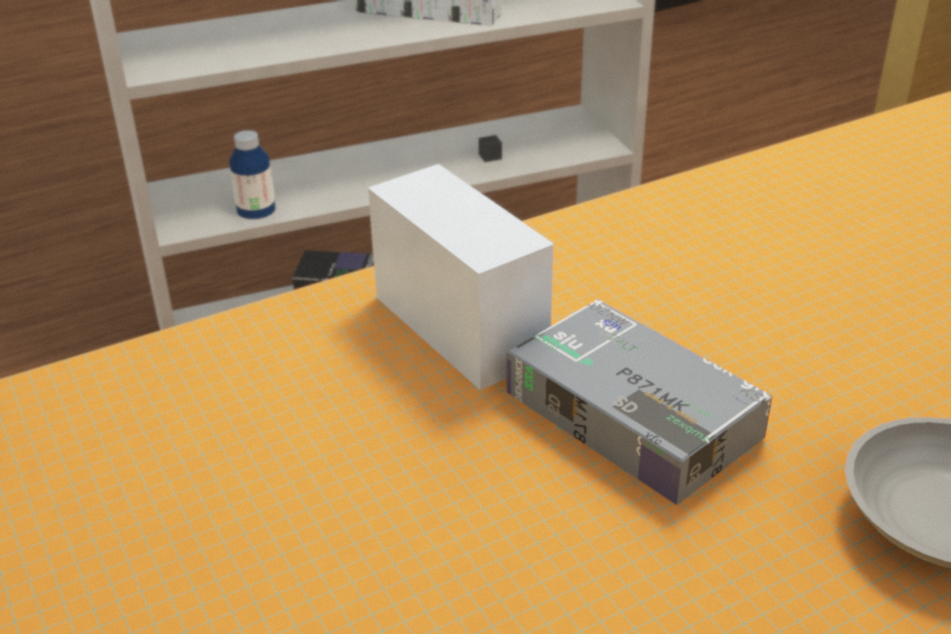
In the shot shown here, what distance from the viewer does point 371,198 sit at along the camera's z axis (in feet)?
1.740

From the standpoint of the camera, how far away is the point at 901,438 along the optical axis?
17.96 inches

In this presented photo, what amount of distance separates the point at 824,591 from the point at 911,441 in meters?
0.083

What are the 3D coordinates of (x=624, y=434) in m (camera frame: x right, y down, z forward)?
(0.058, 0.046, 0.452)

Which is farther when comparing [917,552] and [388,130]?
[388,130]

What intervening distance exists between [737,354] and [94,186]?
1.821m

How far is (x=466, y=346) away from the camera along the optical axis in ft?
1.648

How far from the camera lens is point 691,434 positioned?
0.444m

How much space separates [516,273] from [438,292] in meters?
0.042

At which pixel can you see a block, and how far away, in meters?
[460,270], 0.483 meters

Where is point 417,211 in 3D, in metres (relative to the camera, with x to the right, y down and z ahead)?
(-0.026, -0.047, 0.512)

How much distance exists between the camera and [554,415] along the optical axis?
0.483 meters

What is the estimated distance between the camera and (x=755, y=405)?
458 mm

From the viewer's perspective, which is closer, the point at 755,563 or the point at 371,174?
the point at 755,563

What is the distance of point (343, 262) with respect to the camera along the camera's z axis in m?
1.756

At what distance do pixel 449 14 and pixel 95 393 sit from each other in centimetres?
111.3

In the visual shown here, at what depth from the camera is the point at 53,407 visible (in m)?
0.500

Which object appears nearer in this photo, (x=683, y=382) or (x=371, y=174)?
(x=683, y=382)
